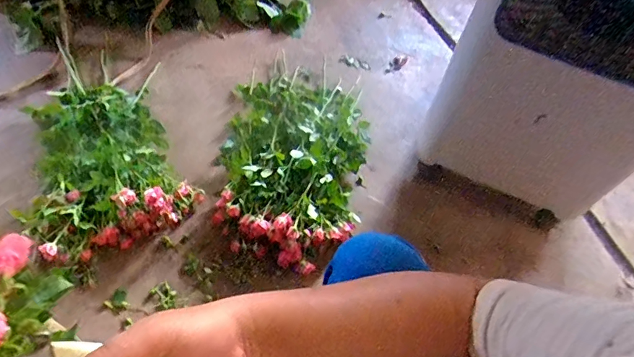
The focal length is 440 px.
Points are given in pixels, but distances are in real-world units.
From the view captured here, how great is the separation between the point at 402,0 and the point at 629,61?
1.109 metres

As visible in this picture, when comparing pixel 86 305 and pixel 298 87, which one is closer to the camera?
pixel 86 305

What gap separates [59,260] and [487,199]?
964 millimetres

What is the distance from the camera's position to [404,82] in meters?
1.382

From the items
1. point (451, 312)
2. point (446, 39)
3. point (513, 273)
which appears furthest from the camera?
point (446, 39)

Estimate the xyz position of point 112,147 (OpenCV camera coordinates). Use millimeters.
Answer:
(-488, -73, 1057)

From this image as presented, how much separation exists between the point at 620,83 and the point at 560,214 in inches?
16.92

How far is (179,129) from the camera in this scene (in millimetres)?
1200

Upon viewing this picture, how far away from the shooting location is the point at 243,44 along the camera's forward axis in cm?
139.5

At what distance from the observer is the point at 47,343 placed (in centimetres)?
25.1

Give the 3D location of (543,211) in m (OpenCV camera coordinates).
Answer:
(0.547, 0.080, 1.067)

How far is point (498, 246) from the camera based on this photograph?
3.419ft

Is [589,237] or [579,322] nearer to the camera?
[579,322]

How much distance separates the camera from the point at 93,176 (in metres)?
1.002

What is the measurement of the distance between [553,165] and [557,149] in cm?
6.3

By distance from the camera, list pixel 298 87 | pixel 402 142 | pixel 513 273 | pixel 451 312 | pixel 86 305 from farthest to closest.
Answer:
pixel 298 87 → pixel 402 142 → pixel 513 273 → pixel 86 305 → pixel 451 312

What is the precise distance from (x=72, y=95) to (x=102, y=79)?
0.430 ft

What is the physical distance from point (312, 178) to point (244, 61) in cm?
51.0

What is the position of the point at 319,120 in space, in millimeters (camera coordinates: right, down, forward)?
(6, -153, 1170)

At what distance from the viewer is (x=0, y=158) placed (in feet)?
3.564

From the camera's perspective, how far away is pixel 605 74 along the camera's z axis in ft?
2.305

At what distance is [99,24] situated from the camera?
1376mm
